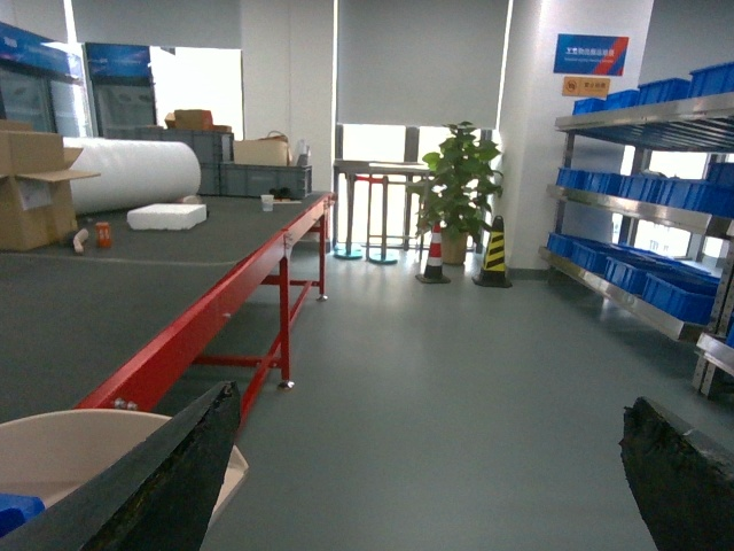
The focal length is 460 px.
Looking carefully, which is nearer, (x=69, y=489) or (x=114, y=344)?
(x=69, y=489)

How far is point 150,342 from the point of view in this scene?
906 millimetres

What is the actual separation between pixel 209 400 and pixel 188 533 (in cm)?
2.3

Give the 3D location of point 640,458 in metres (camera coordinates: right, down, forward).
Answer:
(0.050, 0.033, 0.086)

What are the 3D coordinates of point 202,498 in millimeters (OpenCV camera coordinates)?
(-32, 39, 84)

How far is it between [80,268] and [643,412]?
157.6 centimetres

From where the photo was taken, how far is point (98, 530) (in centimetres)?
6.1

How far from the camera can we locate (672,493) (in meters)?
0.08

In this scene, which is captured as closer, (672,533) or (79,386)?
(672,533)

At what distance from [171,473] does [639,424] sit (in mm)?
84

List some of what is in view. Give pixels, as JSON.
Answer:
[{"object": "potted plant", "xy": [459, 185]}]

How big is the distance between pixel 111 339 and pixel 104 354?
0.07 m

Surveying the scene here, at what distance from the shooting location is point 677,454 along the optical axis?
0.08m

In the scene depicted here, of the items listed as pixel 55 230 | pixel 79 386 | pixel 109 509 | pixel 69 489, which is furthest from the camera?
pixel 55 230

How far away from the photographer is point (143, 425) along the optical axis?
336mm

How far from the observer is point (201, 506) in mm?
84

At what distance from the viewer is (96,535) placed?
0.198 feet

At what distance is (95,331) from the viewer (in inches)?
37.12
